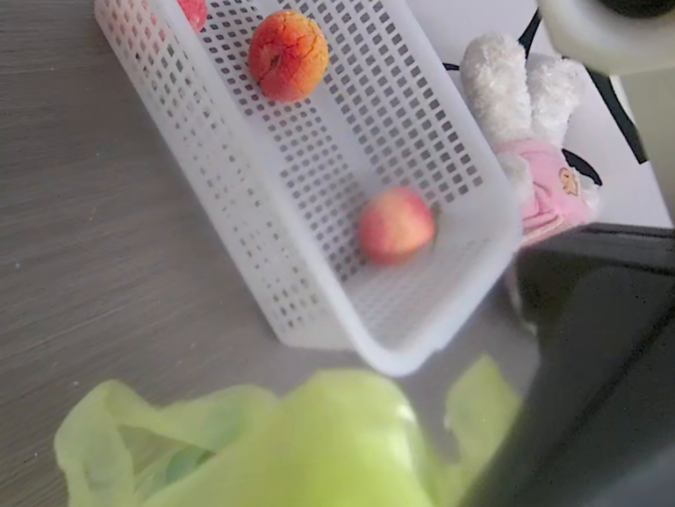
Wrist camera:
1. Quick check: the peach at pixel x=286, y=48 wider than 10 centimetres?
no
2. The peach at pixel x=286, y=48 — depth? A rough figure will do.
roughly 47 centimetres
